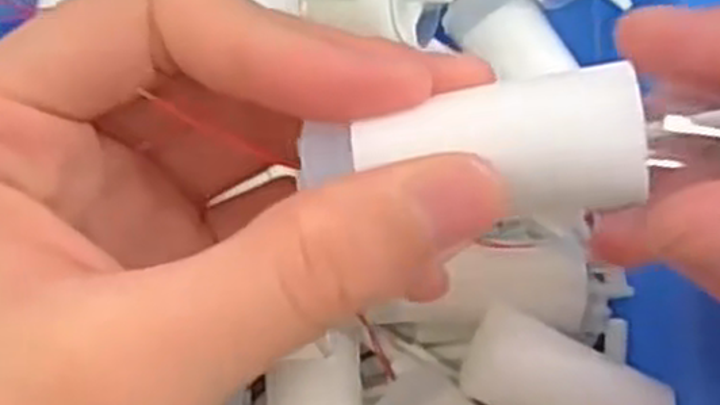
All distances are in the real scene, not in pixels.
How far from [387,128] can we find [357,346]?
0.289ft

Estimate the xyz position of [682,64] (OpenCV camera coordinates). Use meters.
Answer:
(0.046, -0.020, 0.151)

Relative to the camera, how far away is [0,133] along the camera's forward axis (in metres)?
0.144

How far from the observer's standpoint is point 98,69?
14.8cm

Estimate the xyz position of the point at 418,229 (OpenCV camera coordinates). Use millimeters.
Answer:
(8, 4, 139)

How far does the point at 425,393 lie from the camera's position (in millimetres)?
212

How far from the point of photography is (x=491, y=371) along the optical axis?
216 millimetres

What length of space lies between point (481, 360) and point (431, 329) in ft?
0.061

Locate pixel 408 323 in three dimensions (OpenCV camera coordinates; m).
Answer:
(0.011, 0.027, 0.233)

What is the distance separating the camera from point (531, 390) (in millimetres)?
214

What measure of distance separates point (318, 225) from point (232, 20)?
0.033 meters

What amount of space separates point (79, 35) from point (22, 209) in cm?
2.6

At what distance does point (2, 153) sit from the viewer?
5.69 inches

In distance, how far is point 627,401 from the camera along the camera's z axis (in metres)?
0.213

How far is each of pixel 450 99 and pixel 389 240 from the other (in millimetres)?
24

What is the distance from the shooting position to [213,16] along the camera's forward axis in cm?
14.5

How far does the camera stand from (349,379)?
217 mm
